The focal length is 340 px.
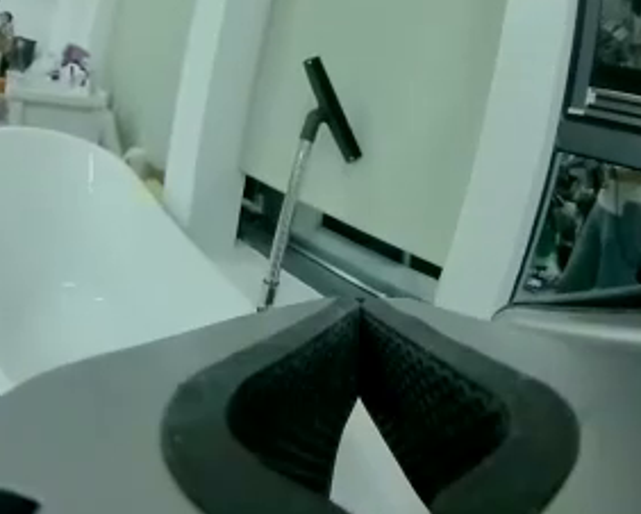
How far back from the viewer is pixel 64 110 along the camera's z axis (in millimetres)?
1465

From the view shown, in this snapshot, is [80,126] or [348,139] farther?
[80,126]

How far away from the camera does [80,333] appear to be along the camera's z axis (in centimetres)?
100.9

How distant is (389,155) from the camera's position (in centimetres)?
74.3

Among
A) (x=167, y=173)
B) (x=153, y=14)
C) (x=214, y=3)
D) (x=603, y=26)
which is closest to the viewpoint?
(x=603, y=26)

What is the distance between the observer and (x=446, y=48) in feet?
1.945

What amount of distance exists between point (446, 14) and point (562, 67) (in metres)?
0.335

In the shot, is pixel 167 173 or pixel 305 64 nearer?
pixel 305 64

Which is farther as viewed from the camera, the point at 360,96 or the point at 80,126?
the point at 80,126

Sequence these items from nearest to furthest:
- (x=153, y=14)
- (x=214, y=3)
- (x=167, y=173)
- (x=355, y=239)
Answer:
1. (x=214, y=3)
2. (x=167, y=173)
3. (x=355, y=239)
4. (x=153, y=14)

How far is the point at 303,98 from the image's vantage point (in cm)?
88.1

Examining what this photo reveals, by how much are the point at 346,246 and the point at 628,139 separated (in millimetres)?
961

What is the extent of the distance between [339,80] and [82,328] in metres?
1.075

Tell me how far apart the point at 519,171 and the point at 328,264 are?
80.9 cm

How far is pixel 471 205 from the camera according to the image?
480 millimetres

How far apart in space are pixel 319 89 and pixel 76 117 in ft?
5.122

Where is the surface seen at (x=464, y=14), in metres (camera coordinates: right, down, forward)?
(0.302, -0.482, 0.545)

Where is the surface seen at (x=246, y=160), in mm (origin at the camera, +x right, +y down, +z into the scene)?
(-248, -307, 1096)

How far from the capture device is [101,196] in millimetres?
1197

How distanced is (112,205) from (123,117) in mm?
1077

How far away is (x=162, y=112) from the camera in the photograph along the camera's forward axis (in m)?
1.541

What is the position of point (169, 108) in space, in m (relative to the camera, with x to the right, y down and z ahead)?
(-0.749, -0.669, 1.486)

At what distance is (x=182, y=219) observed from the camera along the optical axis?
1116 millimetres
